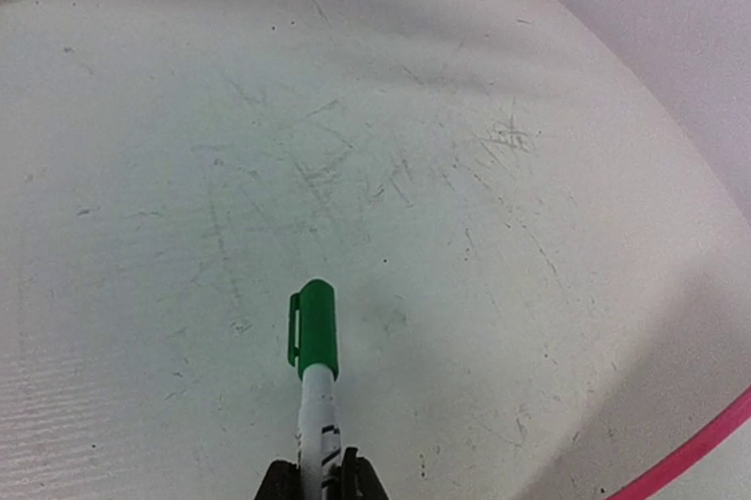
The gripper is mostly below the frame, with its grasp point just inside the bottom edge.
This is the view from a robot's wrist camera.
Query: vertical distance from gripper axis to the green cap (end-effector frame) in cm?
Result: up by 1.2 centimeters
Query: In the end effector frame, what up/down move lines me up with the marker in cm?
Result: up by 0.9 centimeters
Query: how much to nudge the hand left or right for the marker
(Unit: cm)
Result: left by 0.3 centimeters
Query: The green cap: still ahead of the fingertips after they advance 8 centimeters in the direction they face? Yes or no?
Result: no
